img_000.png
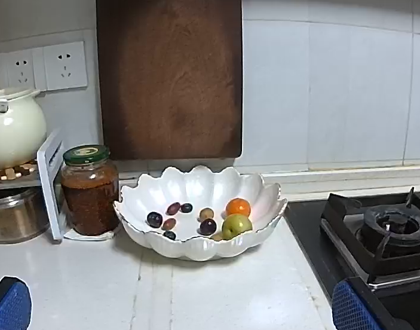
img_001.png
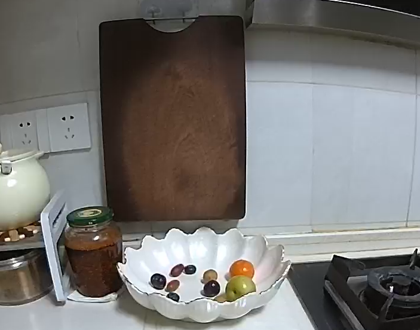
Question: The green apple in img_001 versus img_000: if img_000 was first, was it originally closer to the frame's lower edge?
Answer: No

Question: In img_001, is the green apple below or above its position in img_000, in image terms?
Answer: Below

